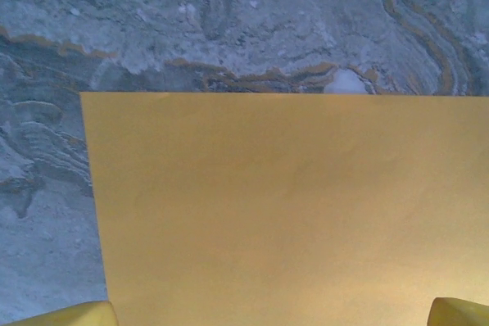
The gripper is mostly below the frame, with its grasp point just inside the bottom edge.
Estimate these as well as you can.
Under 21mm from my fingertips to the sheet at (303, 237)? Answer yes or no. No
